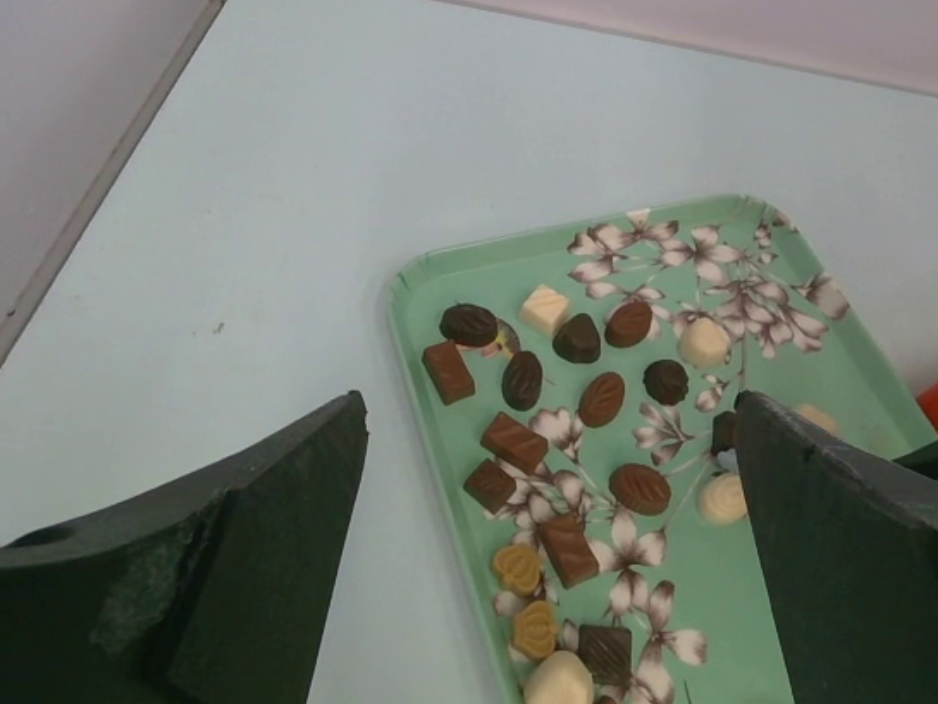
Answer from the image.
Query: Would you say the dark chocolate at (x=663, y=379) is wider than 6 cm?
(1) Yes
(2) No
Result: 2
Query: Judging from the image, how far is the tray at (x=728, y=259) from the dark chocolate at (x=663, y=379)?
(1) 5.7 cm
(2) 3.8 cm
(3) 8.6 cm
(4) 13.0 cm
Result: 4
Query: Which sits further from the lens, the dark chocolate at (x=663, y=379) or the tray at (x=728, y=259)?
(1) the dark chocolate
(2) the tray
Result: 2
